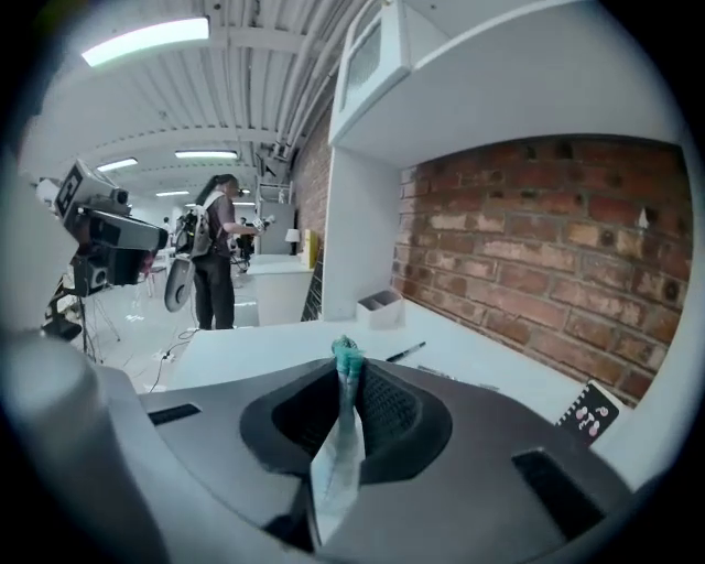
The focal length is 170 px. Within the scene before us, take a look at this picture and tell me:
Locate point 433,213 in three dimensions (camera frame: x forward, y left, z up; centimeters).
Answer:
(47.0, -25.2, 20.0)

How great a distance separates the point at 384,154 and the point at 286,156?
3.107m

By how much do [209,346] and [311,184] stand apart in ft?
6.204

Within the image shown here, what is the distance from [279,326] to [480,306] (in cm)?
53.9

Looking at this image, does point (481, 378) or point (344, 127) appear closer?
point (481, 378)

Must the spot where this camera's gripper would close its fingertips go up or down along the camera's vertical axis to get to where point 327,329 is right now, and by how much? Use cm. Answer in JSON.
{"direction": "down", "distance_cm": 9.4}

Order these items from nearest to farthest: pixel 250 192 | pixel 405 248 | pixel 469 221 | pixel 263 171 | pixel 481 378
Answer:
pixel 481 378, pixel 469 221, pixel 405 248, pixel 263 171, pixel 250 192

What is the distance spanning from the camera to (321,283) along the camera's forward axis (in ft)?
3.823

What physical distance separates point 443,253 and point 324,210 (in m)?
1.144

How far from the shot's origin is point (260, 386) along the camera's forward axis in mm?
59

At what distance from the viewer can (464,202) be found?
37.7 centimetres

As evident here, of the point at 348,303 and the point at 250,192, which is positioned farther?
the point at 250,192

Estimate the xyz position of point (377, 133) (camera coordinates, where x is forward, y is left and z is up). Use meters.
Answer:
(0.308, -0.056, 0.328)

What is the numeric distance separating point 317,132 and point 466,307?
2262 mm

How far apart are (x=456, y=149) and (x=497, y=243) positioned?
0.817ft

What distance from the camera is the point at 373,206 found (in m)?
0.470

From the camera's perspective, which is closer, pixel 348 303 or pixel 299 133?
pixel 348 303

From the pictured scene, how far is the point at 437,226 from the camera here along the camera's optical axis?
0.461 metres

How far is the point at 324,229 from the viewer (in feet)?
4.417

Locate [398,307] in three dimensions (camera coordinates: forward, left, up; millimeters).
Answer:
(478, -135, -92)

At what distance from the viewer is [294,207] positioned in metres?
2.375

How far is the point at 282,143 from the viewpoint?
216.3 cm

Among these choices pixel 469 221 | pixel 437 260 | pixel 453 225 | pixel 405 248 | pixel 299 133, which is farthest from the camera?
pixel 299 133

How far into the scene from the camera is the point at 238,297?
7.705 feet

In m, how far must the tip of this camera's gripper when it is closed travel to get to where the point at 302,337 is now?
0.330

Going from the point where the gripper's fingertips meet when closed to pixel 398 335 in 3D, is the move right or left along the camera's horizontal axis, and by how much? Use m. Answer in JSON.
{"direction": "right", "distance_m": 0.133}

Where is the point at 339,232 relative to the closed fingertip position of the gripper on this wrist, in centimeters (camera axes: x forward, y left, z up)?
(33.7, 2.8, 17.4)
